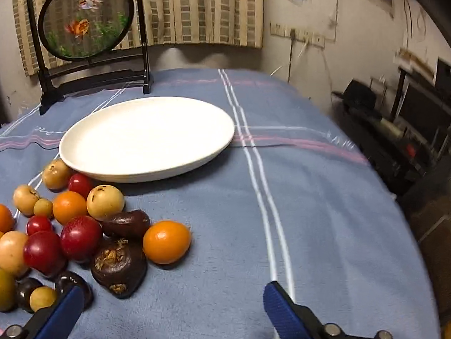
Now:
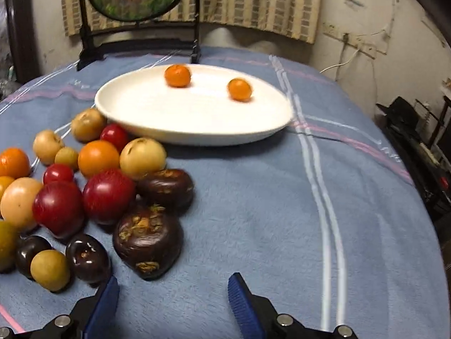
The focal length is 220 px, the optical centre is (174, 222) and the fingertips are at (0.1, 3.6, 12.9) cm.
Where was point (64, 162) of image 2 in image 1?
[42, 212]
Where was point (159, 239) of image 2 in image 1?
[123, 266]
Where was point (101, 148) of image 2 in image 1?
[70, 199]
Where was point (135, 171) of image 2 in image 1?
[100, 214]
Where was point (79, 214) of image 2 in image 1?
[60, 257]
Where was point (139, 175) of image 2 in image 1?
[103, 216]
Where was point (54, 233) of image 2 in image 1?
[44, 274]
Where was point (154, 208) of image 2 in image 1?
[120, 241]
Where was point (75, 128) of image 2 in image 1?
[46, 179]
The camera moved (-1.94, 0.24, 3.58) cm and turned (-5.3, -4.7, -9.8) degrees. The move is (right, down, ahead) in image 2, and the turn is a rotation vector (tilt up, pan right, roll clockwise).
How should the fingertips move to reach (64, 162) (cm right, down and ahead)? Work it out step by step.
Match in image 1: (42, 212)
Lens distortion: too large to triangulate
Estimated depth ~ 18.7 cm
Right of the camera ~ -10.6 cm
Down from the camera ~ -5.8 cm
From the fingertips = (right, down, depth) - fingertips = (-10.6, -5.8, 18.7) - (0.1, 3.6, 12.9) = (-10.7, -9.4, 5.8) cm
Would the fingertips close on that exact spot? no
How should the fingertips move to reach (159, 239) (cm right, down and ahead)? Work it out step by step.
Match in image 1: (123, 266)
Lens distortion: too large to triangulate
Estimated depth ~ 12.7 cm
Right of the camera = (x - centre x) * depth / focal length = (159 - 174) * 12.7 / 220 = -0.9 cm
Down from the camera = (y - centre y) * depth / focal length = (239 - 222) * 12.7 / 220 = 1.0 cm
From the fingertips = (right, down, depth) - fingertips = (-0.9, 1.0, 12.7) - (0.1, 3.6, 12.9) = (-1.0, -2.6, -0.2) cm
Would the fingertips close on that exact spot? no
